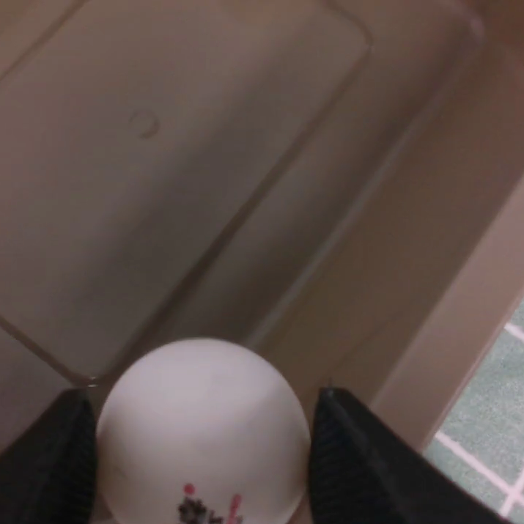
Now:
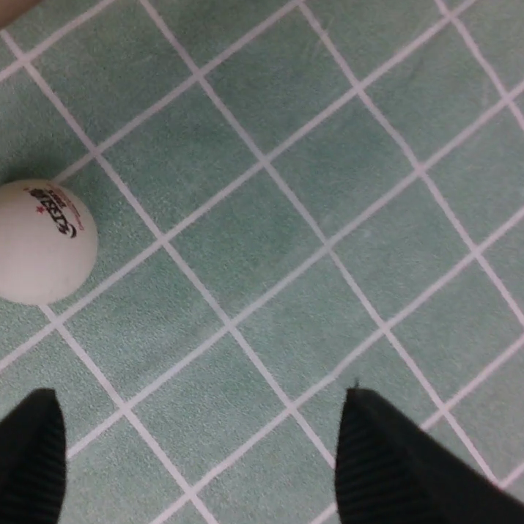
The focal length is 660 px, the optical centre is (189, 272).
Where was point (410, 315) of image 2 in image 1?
out of view
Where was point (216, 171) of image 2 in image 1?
out of view
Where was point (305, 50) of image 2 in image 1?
out of view
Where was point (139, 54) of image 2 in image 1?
hidden
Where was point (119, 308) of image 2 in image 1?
out of view
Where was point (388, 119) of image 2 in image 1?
out of view
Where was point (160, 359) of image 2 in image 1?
out of view
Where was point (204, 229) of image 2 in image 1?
out of view
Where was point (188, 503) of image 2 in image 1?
out of view
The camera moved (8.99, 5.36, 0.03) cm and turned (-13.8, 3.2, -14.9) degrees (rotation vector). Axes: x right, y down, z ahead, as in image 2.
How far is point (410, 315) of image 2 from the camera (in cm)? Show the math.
In image 1: out of view, so can't triangulate
Estimated depth ~ 25.2 cm
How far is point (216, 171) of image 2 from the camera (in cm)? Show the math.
In image 1: out of view, so can't triangulate
Estimated depth ~ 24.2 cm
